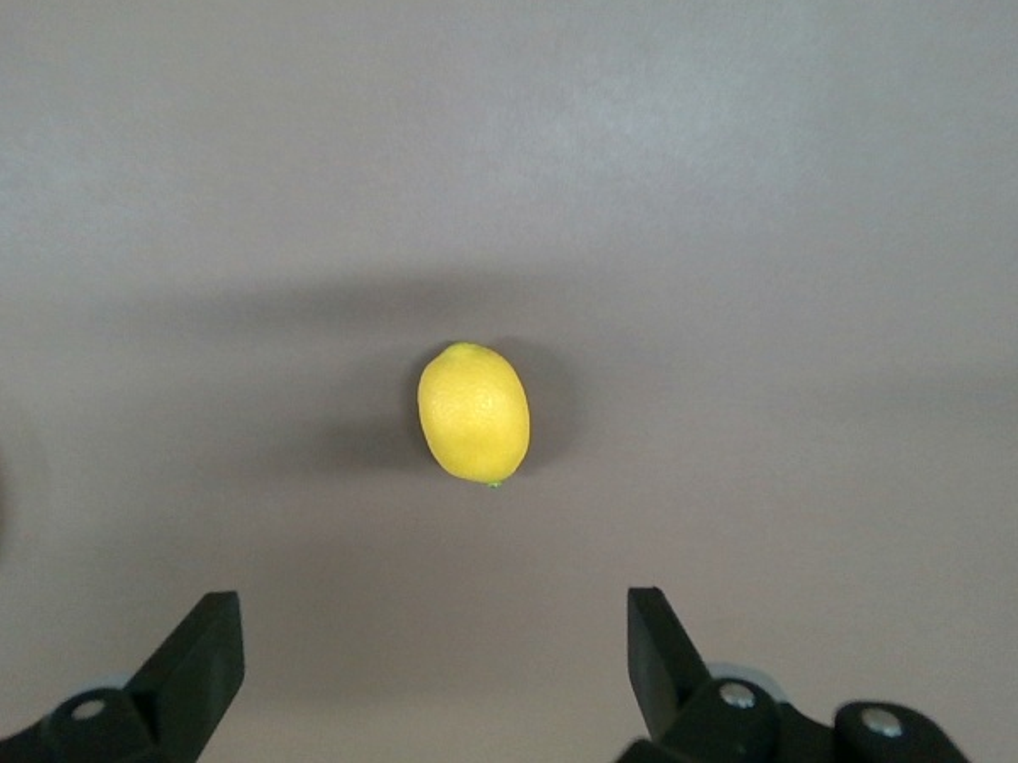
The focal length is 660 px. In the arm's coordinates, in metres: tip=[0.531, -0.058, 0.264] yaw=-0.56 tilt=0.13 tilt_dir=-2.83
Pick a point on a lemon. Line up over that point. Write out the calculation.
Lemon: pixel (472, 402)
Going straight down, the gripper lands at: (487, 381)
Offset right in the picture ≈ -0.008 m
Offset up in the picture ≈ -0.011 m
Picture right, in the arm's axes = (cos(yaw), sin(yaw)) = (cos(-0.56), sin(-0.56)) = (0.847, -0.531)
Picture up, in the arm's axes = (-sin(yaw), cos(yaw)) = (0.531, 0.847)
Move = offset right · picture right + offset up · picture up = -0.008 · (0.847, -0.531) + (-0.011) · (0.531, 0.847) = (-0.013, -0.005) m
Target = tip + move = (0.531, -0.058) + (-0.013, -0.005) = (0.518, -0.063) m
Distance to move = √((-0.013)² + (-0.005)²) = 0.014 m
Lined up before the move (within 0.02 m)? 0.014 < 0.02, so yes
